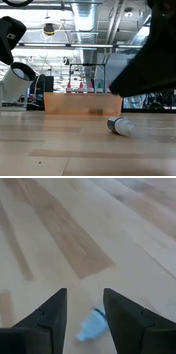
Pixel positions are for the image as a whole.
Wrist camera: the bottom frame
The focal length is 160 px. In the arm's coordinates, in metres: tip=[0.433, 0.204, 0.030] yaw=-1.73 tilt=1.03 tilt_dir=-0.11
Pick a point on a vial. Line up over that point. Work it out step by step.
Vial: pixel (92, 323)
Where the gripper would land: (85, 318)
Offset right in the image ≈ 0.005 m
Offset up in the image ≈ -0.009 m
Image right, in the arm's axes = (cos(yaw), sin(yaw)) = (cos(-1.73), sin(-1.73)) = (-0.159, -0.987)
Image up, in the arm's axes = (-sin(yaw), cos(yaw)) = (0.987, -0.159)
Move = offset right × image right + offset up × image up = 0.005 × (-0.159, -0.987) + (-0.009) × (0.987, -0.159) = (-0.010, -0.004) m
Target = tip + move = (0.433, 0.204) + (-0.010, -0.004) = (0.423, 0.200) m
Distance to move = √((-0.010)² + (-0.004)²) = 0.011 m
Lined up to begin with (within 0.02 m)? 0.011 < 0.02, so yes
